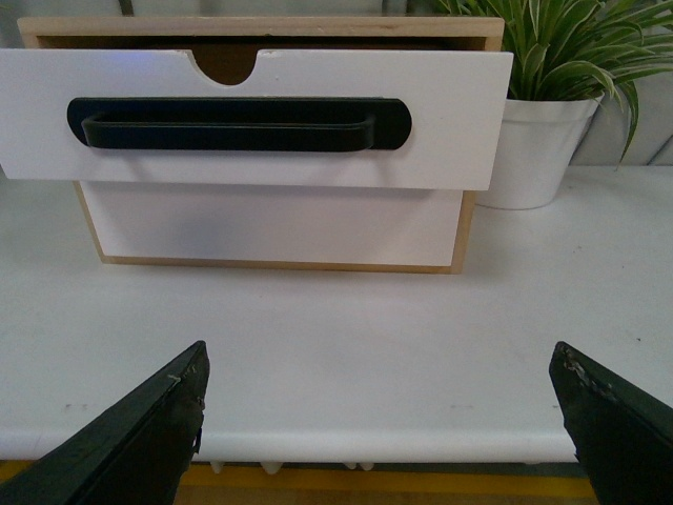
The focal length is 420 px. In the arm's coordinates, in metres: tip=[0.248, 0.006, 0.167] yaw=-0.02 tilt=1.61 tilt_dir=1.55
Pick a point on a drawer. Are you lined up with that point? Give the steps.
Drawer: pixel (447, 116)
Spot straight below the gripper: below the image
Error right in the image ≈ 0.057 m
Error up in the image ≈ 0.175 m
Image right, in the arm's axes = (cos(yaw), sin(yaw)) = (cos(-0.02), sin(-0.02)) = (1.000, -0.020)
Image up, in the arm's axes = (-sin(yaw), cos(yaw)) = (0.020, 1.000)
Move = error right * image right + error up * image up = 0.057 * (1.000, -0.020) + 0.175 * (0.020, 1.000) = (0.060, 0.174) m
New position = tip + move = (0.248, 0.006) + (0.060, 0.174) = (0.308, 0.180) m
Length of the move = sqrt(0.060^2 + 0.174^2) = 0.184 m
Lined up (within 0.02 m)? 0.184 >= 0.02, so no
